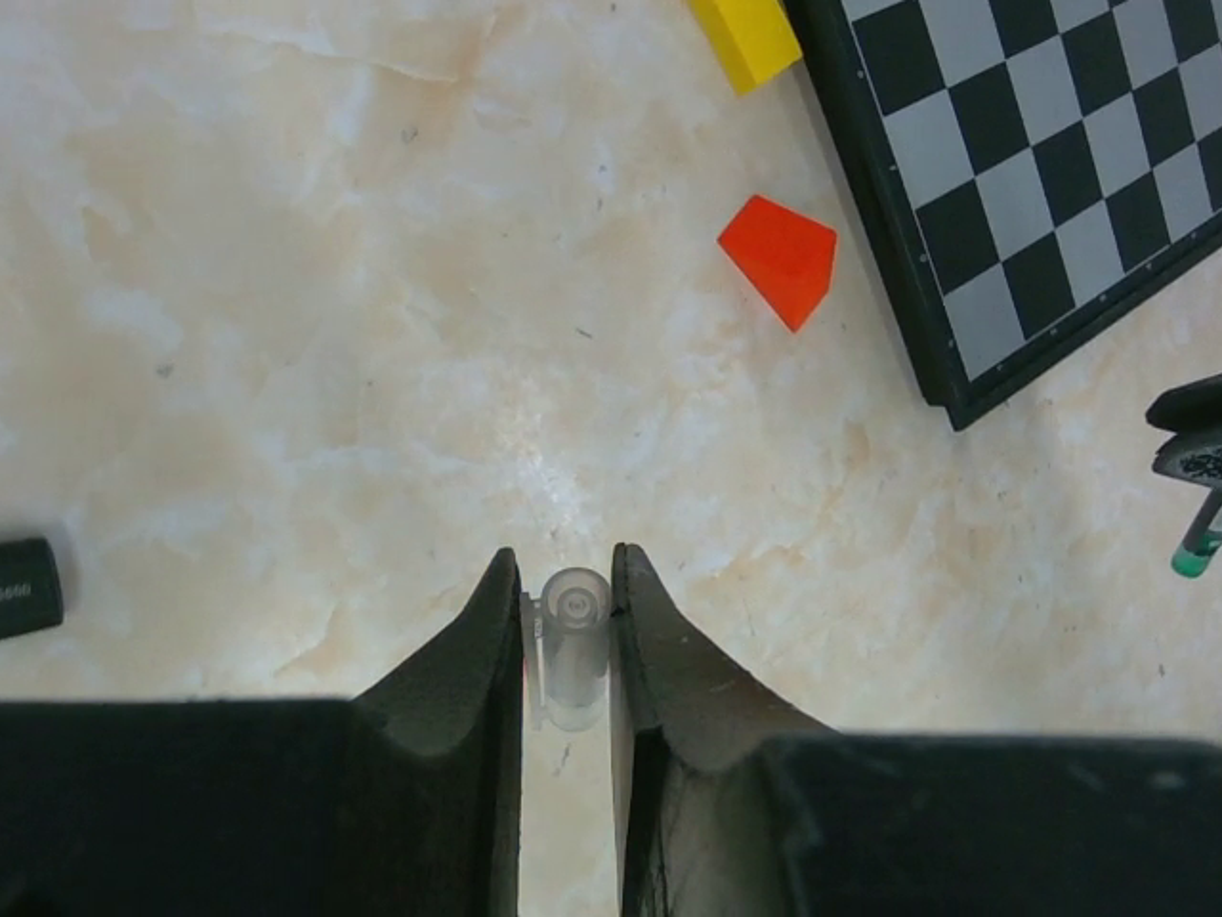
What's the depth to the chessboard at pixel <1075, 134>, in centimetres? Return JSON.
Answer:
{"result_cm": 34.5}
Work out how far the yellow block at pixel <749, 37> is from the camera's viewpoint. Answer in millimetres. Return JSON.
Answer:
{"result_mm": 287}
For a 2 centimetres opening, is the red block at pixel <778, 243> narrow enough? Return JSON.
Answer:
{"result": false}
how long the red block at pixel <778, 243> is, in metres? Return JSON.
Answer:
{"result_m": 0.045}
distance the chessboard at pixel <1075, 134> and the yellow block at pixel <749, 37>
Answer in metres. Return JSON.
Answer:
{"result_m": 0.162}
